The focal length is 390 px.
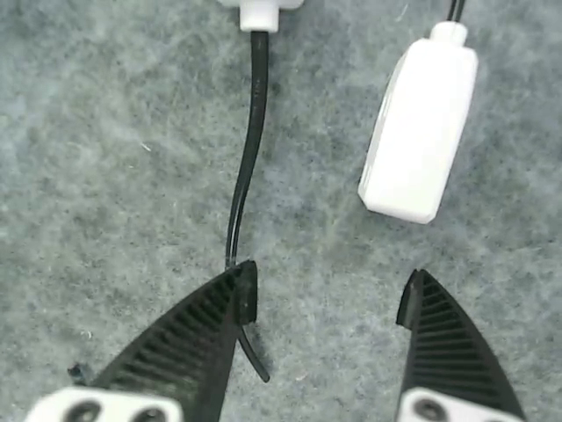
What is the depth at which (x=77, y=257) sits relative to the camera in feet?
0.49

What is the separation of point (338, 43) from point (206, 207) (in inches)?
2.96

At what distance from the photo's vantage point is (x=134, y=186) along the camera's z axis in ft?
0.48

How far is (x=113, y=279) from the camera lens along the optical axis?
153mm

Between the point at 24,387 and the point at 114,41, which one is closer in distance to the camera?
the point at 114,41

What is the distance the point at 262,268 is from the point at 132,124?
0.233 ft

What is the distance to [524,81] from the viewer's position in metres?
0.14

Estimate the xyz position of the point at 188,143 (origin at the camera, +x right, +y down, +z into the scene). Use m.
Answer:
(-0.037, -0.025, 0.143)

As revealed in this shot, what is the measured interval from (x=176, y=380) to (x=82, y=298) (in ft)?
0.30

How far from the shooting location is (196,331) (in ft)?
0.32

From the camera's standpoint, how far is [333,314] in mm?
157

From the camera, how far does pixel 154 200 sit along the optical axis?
0.15 m

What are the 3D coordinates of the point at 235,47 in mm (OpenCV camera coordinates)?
(-19, -57, 138)

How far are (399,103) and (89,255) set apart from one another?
0.405 feet

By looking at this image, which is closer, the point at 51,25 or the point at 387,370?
the point at 51,25

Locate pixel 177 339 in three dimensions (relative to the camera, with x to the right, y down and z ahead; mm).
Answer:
(-26, 30, 94)

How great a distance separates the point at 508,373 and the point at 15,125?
0.21 m

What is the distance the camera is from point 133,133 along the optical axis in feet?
0.47

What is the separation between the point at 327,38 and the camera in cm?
13.8

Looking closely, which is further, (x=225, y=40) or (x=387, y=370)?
(x=387, y=370)
